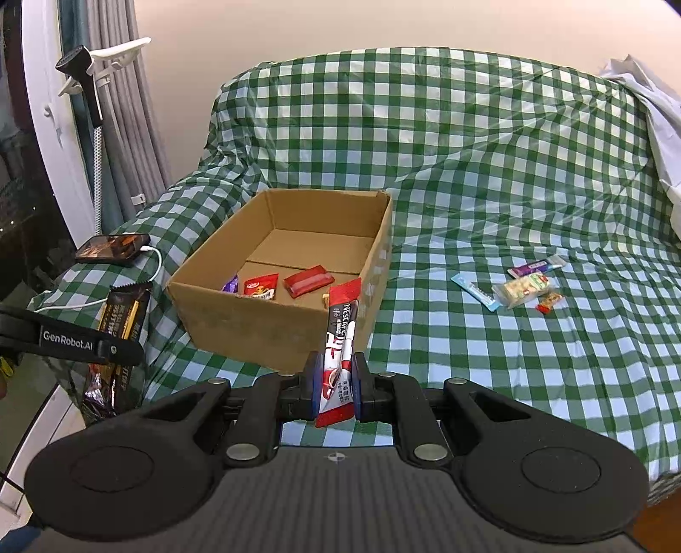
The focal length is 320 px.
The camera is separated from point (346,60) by 0.640 m.
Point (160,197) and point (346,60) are 0.551 m apart.
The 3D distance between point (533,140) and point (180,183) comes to 0.872 m.
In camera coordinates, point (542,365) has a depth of 0.404 m.
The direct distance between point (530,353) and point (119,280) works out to 0.658 m.
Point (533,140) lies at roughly 0.604 m from the camera.
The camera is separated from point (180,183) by 0.692 m.
